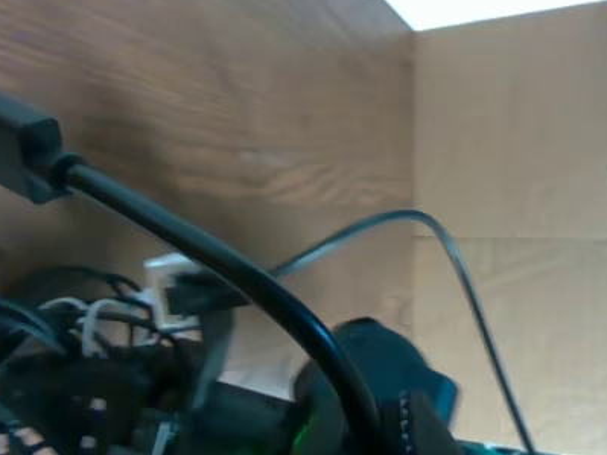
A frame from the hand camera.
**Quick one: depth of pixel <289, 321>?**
9 centimetres

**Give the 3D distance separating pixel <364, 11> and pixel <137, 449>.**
71 centimetres

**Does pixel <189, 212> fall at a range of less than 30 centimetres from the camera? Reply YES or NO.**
NO

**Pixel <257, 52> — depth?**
54 centimetres

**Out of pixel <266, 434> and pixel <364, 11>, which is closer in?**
pixel <266, 434>

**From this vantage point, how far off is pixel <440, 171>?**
95 centimetres

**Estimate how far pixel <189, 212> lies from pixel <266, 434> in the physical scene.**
25 centimetres

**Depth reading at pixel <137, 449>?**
24 centimetres

